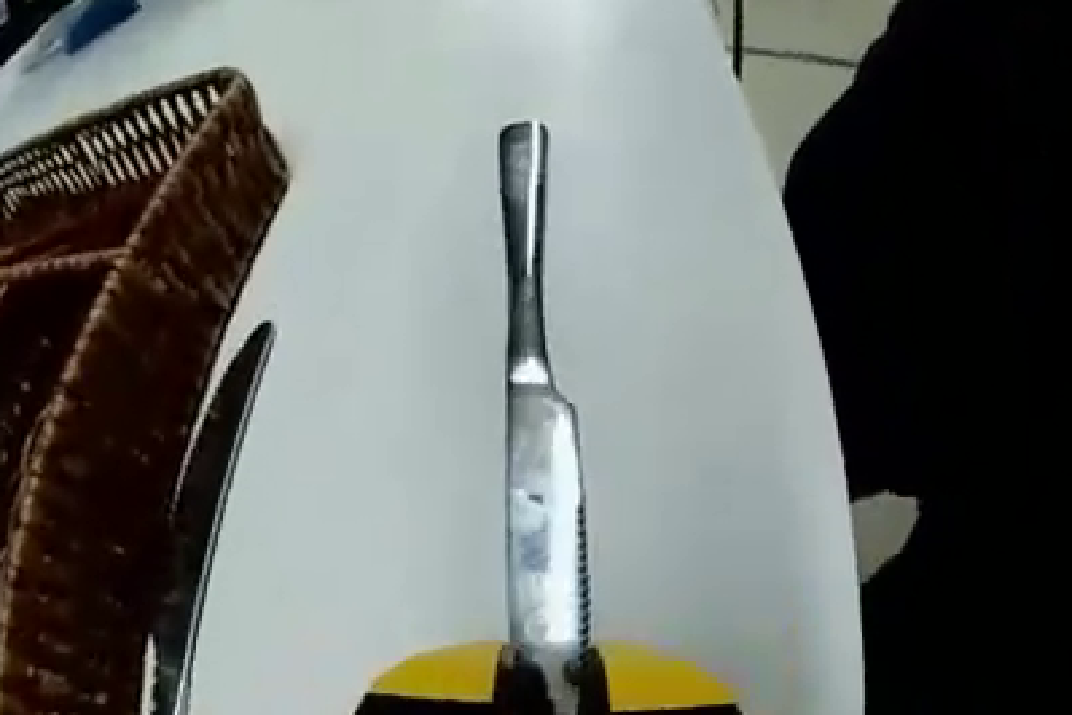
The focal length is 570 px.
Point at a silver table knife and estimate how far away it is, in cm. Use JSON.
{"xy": [544, 463], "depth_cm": 14.3}
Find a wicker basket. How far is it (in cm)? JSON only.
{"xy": [108, 197], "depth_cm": 21.0}
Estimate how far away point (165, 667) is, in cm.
11.4
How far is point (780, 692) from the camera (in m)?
0.112
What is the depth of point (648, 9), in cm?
27.5
